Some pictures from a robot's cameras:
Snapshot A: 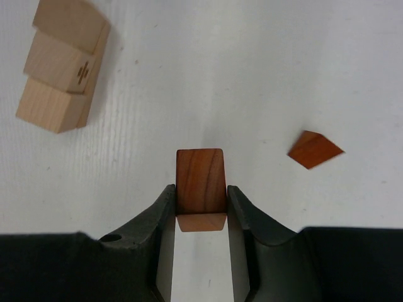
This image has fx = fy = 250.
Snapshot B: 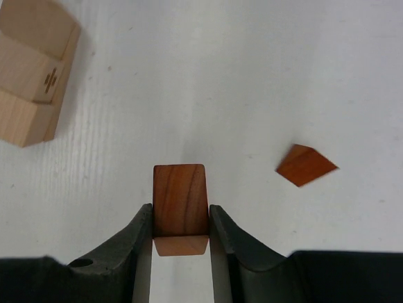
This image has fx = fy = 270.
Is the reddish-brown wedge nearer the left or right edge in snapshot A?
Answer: Right
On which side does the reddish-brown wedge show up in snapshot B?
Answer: Right
